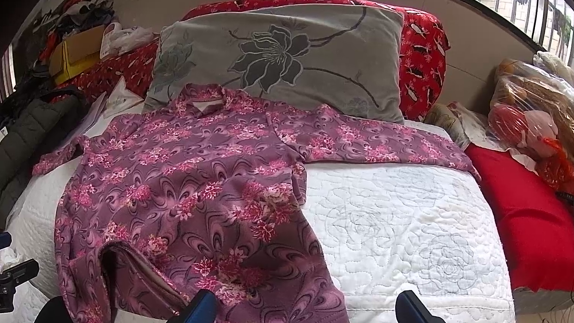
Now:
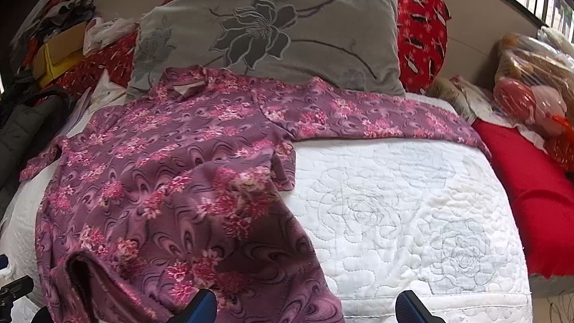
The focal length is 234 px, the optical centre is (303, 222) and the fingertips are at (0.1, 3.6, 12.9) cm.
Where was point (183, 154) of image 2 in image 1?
[208, 167]
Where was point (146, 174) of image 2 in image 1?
[172, 182]
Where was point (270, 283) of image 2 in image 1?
[285, 279]
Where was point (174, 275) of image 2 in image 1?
[200, 270]
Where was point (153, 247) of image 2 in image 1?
[181, 245]
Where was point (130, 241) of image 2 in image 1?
[161, 239]
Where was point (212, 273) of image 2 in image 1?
[236, 269]
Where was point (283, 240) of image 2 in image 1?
[299, 243]
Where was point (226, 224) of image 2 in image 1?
[253, 228]
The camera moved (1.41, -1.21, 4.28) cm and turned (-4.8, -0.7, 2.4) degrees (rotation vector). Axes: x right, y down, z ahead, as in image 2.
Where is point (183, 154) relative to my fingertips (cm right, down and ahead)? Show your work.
In image 1: (208, 167)
Lens distortion: too large to triangulate
Depth ≈ 24.8 cm
Right of the camera ≈ -14.5 cm
Down from the camera ≈ -8.3 cm
Offset = (right, down, depth) − fingertips = (-14.5, -8.3, 24.8) − (0.1, 3.6, 12.9) = (-14.6, -11.9, 11.9) cm
Between the fingers? no
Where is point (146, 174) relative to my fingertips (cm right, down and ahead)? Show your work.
In image 1: (172, 182)
Lens distortion: too large to triangulate
Depth ≈ 23.0 cm
Right of the camera ≈ -18.8 cm
Down from the camera ≈ -5.7 cm
Offset = (right, down, depth) − fingertips = (-18.8, -5.7, 23.0) − (0.1, 3.6, 12.9) = (-18.9, -9.3, 10.1) cm
Between the fingers? no
